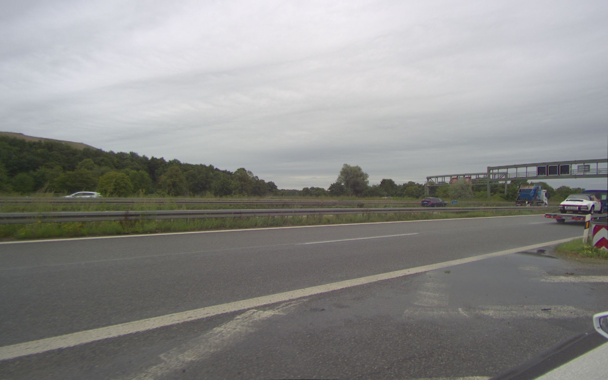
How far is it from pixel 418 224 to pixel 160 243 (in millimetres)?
11767

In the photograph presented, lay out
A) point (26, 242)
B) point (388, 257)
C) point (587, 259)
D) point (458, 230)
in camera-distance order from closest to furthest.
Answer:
point (388, 257)
point (26, 242)
point (587, 259)
point (458, 230)

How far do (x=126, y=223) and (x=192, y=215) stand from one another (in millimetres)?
2455

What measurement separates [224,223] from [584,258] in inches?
465

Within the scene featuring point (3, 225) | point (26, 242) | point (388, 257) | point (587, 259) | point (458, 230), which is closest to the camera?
point (388, 257)

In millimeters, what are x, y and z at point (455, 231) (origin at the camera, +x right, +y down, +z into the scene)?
(6115, 1547, 12798)

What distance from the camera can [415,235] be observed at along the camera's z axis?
11385mm

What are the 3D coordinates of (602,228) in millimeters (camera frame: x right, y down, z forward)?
(7983, 931, 8408)

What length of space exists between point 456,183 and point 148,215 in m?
58.4

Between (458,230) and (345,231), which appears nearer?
(345,231)

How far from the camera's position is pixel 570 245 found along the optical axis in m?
8.94

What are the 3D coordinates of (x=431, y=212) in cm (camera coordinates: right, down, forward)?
(865, 131, 2157)

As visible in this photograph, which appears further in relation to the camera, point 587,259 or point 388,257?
point 587,259

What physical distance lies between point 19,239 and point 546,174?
76956 millimetres

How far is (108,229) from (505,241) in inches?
520

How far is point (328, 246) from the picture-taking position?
878cm

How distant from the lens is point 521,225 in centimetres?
1592

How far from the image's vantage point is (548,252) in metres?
8.39

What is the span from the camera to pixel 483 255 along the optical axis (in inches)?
315

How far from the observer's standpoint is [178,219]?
39.4 feet

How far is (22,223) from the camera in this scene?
31.4 feet

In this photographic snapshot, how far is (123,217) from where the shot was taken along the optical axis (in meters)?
10.8
